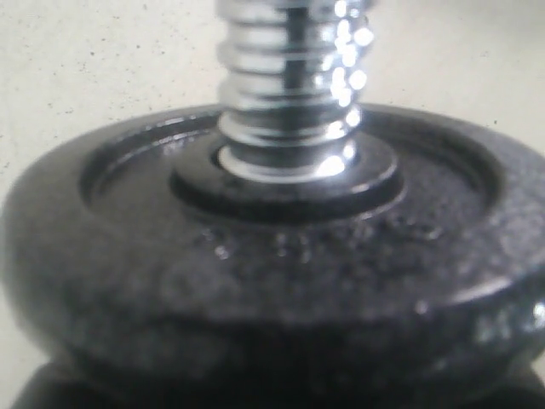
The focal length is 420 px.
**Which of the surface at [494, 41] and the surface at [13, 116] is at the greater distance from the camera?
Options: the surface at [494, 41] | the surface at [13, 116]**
the surface at [494, 41]

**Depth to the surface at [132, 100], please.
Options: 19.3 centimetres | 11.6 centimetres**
19.3 centimetres

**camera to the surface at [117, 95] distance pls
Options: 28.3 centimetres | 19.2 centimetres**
19.2 centimetres

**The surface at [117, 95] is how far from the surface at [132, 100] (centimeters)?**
0.7 centimetres

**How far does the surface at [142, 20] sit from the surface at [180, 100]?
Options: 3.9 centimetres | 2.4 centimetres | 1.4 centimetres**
3.9 centimetres

